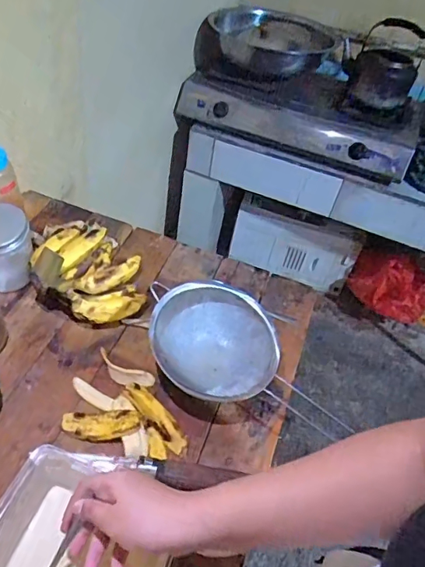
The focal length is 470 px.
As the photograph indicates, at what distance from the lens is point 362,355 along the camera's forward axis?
1701 millimetres

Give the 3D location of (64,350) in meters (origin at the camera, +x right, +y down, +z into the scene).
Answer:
(-0.210, 0.095, 0.666)

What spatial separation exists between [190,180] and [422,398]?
3.412 ft

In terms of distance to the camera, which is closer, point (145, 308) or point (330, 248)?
point (145, 308)

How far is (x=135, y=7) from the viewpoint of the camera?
1313 millimetres

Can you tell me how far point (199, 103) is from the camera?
138.7 cm

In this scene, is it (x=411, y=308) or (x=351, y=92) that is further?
(x=411, y=308)

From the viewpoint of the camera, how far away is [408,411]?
5.167ft

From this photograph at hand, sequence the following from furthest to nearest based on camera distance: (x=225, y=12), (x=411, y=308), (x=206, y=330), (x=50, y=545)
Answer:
(x=411, y=308)
(x=225, y=12)
(x=206, y=330)
(x=50, y=545)

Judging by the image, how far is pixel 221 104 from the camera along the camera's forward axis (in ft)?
4.550

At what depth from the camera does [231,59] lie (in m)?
1.332

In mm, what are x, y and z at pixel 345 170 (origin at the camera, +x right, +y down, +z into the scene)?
(382, -327, 1350)

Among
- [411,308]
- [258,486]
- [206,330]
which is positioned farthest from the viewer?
[411,308]

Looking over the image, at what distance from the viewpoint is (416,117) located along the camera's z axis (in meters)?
1.474

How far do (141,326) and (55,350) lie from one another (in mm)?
128

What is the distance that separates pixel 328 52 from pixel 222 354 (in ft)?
3.743

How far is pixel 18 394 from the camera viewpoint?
2.017 feet

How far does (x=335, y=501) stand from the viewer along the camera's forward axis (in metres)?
0.389

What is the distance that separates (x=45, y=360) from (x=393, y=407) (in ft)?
4.131

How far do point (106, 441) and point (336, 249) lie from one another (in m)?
1.295

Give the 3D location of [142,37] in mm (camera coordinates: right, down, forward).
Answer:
(-211, -738, 1352)

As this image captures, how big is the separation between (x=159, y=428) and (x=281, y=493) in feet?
0.787

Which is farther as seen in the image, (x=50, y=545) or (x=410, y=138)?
(x=410, y=138)
